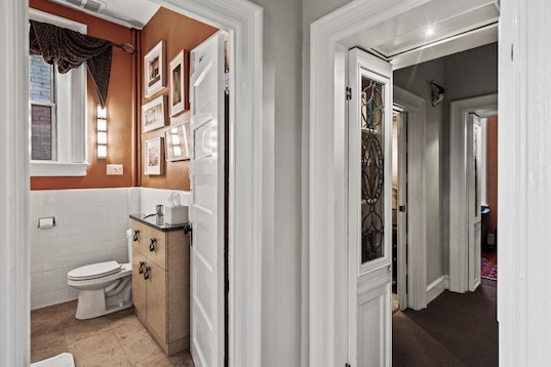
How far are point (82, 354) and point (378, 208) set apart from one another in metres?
2.46

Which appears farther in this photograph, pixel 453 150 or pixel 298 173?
pixel 453 150

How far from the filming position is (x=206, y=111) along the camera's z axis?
1862 millimetres

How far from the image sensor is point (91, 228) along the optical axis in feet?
11.3

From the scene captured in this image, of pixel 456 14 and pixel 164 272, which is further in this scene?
pixel 164 272

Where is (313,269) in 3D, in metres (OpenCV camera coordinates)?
(0.21, 0.47, 1.68)

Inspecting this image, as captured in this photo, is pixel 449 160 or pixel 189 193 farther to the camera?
pixel 449 160

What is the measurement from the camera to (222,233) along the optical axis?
64.5 inches

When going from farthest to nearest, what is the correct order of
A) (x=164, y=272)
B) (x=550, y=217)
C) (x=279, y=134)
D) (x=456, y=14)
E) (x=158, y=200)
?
(x=158, y=200), (x=164, y=272), (x=279, y=134), (x=456, y=14), (x=550, y=217)

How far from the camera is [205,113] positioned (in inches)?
74.2

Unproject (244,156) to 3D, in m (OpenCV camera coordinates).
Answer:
(-0.15, -0.14, 1.53)

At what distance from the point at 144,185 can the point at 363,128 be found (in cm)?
277

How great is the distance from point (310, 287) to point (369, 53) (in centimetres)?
140

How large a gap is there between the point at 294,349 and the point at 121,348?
1546 millimetres

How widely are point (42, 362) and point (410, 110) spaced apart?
12.2ft

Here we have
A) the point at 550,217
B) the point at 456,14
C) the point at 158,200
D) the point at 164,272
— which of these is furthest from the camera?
the point at 158,200

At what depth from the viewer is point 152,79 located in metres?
3.30

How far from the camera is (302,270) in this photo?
69.3 inches

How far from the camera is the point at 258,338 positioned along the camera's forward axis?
1.55 m

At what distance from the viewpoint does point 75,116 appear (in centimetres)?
335

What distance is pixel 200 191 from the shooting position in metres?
1.99

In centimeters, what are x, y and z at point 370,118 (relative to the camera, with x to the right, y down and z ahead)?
(60, -41, 189)

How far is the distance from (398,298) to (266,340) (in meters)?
2.07
